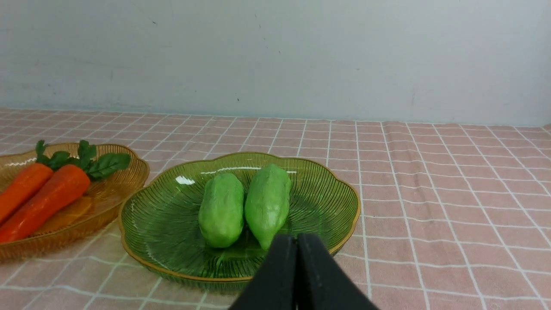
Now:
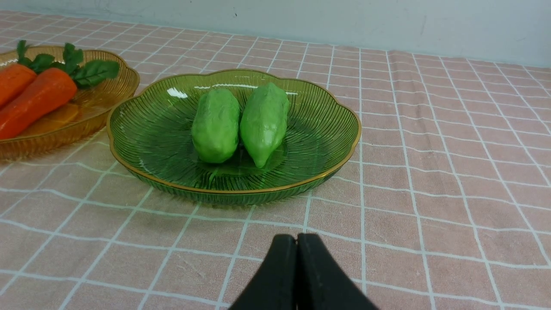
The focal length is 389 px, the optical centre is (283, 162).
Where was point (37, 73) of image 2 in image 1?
[53, 170]
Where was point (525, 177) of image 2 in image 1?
[528, 241]
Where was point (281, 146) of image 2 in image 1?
[286, 224]
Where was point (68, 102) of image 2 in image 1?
[81, 195]
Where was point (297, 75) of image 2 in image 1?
[297, 152]
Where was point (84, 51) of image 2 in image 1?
[97, 146]
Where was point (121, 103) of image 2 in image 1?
[132, 195]
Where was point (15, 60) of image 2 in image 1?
[34, 159]
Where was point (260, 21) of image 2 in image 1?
[260, 103]
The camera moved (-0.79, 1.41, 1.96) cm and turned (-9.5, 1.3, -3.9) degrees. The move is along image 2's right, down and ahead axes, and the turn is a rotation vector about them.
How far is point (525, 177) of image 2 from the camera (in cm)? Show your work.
Match in image 1: (528, 241)
Lens distortion: small
With the camera's turn undone = (528, 241) rotated by (9.5, -1.3, 3.9) degrees = (507, 190)
Disparity in x = 507 − 525 = -18 px
Pixels from centre = 507 − 283 = 224 px
Depth = (focal length × move right − pixels from centre × move ahead) ÷ disparity = (389 × (-0.79) − 224 × 1.96) ÷ (-18) = (-307.31 − 439.04) ÷ (-18) = -746.35 ÷ (-18) = 41.5 cm
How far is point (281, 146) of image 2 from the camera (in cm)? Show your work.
Match in image 1: (286, 224)
Lens distortion: small
With the camera's turn undone = (286, 224) rotated by (9.5, -1.3, 3.9) degrees = (275, 159)
Disparity in y = 159 − 146 = 13 px
Pixels from centre = 159 − 162 = -3 px
Depth = (focal length × move down − pixels from centre × move ahead) ÷ disparity = (389 × 1.41 − (-3) × 1.96) ÷ 13 = (548.49 − (-5.88)) ÷ 13 = 554.37 ÷ 13 = 42.6 cm
